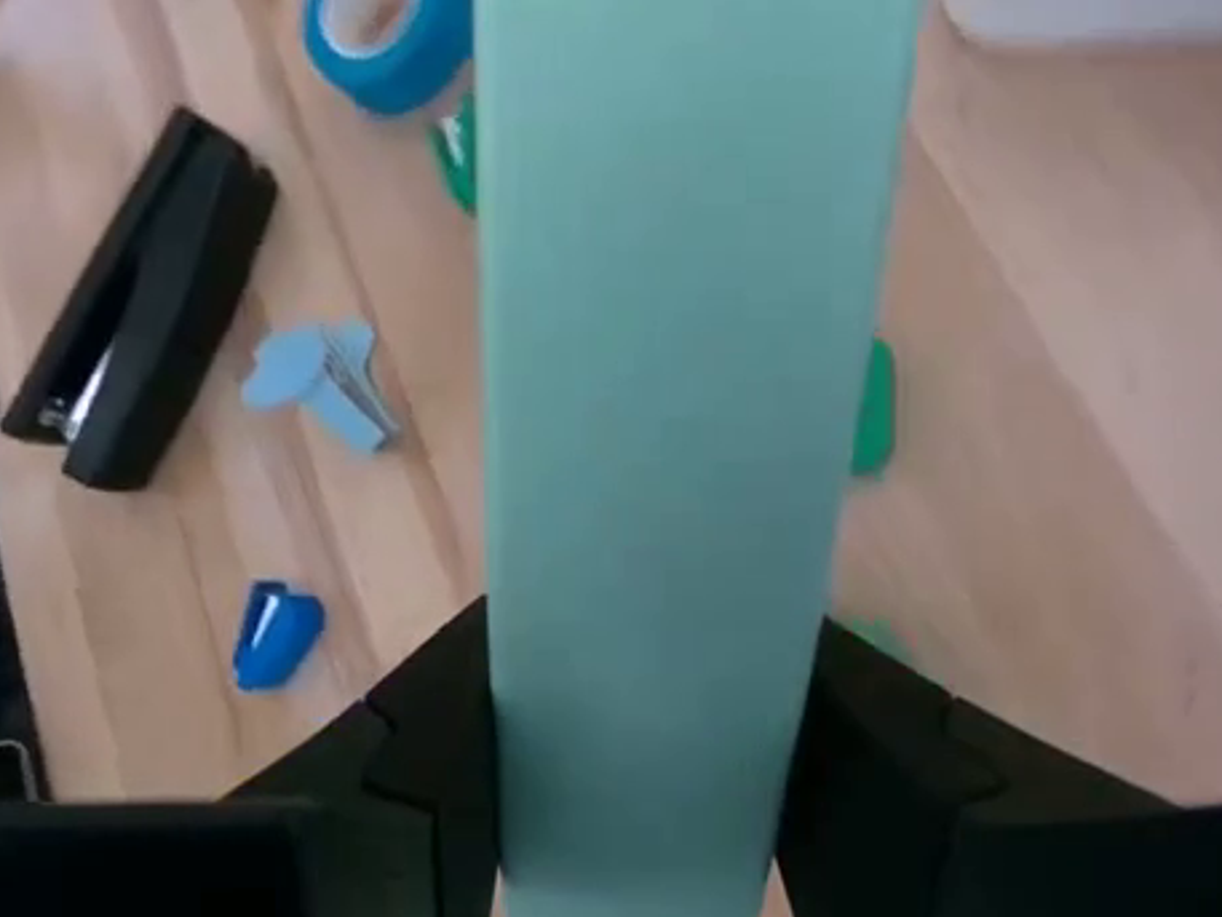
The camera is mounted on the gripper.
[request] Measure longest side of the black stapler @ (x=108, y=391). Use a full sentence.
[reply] Judging from the image, the black stapler @ (x=108, y=391) is about 14.6 cm long.
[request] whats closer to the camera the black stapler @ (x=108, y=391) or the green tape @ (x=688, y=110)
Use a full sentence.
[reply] Looking at the black stapler @ (x=108, y=391) and the green tape @ (x=688, y=110), what sits nearer the lens is the green tape.
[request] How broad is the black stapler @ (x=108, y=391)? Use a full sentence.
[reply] The width across the black stapler @ (x=108, y=391) works out to 5.8 cm.
